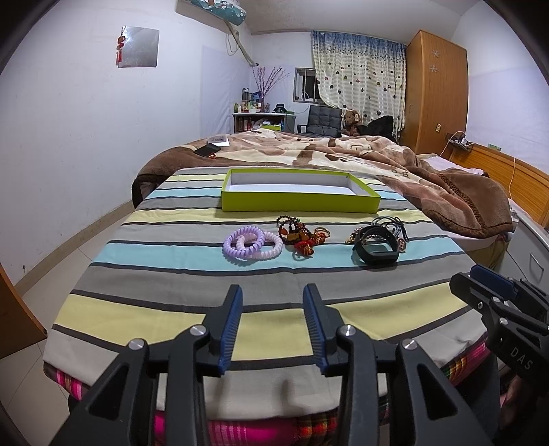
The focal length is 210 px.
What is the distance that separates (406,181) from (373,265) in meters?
0.822

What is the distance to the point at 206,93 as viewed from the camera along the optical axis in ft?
5.946

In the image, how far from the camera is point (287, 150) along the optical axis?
3.503 ft

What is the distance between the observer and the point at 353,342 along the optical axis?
6.8 cm

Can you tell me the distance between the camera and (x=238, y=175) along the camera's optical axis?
445mm

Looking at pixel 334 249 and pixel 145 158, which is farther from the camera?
pixel 145 158

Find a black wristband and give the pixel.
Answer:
(376,248)

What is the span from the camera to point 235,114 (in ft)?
7.872

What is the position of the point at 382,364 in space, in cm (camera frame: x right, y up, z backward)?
(4.3, -5.0, -6.2)

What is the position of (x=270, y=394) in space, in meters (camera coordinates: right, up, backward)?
(0.000, -0.105, -0.110)

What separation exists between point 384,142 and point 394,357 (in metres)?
1.685

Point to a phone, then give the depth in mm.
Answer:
(208, 150), 957 mm

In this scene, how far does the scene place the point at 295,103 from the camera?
2.495 meters

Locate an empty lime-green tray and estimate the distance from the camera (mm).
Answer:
(299, 202), 333 mm

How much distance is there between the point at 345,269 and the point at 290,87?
3.027m

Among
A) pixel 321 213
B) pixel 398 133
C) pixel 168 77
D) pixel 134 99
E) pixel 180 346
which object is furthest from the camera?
pixel 398 133

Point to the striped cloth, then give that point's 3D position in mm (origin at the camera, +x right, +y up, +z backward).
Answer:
(172, 274), at (-104, -41, -202)

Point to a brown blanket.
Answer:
[412,165]

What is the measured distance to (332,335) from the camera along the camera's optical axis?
74 mm

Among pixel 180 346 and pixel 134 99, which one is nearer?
pixel 180 346

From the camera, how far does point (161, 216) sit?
0.309m

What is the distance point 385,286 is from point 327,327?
15.4cm
